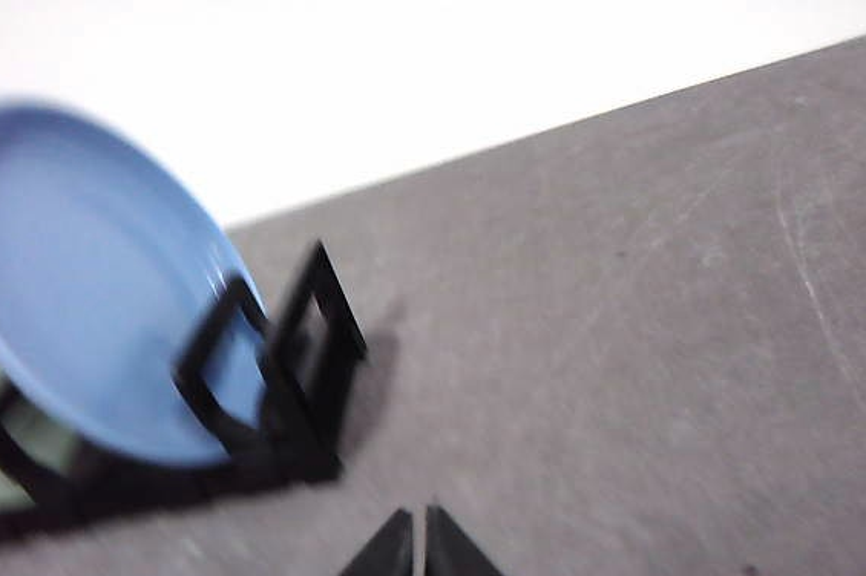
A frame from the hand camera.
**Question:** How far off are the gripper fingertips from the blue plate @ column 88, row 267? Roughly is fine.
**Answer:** I'd put it at 30 cm.

